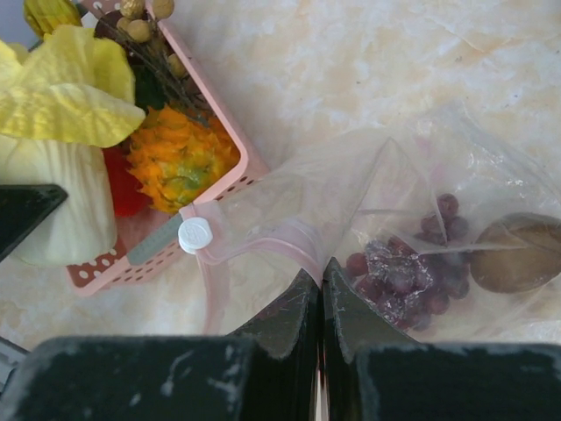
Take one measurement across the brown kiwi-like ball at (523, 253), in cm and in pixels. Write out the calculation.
Actual size ≈ 6.6 cm
Endpoints: (523, 213), (523, 291)
Size in pixels = 291 − 213 = 78 px
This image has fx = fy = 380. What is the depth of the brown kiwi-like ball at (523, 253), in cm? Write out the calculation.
Depth = focal length × actual size / size in pixels = 380 × 6.6 / 78 = 32.2 cm
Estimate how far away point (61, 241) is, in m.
0.290
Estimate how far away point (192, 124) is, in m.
0.338
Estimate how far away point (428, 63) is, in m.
0.378
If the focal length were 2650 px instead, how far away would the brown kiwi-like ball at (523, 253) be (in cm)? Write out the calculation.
Depth = focal length × actual size / size in pixels = 2650 × 6.6 / 78 = 224.2 cm
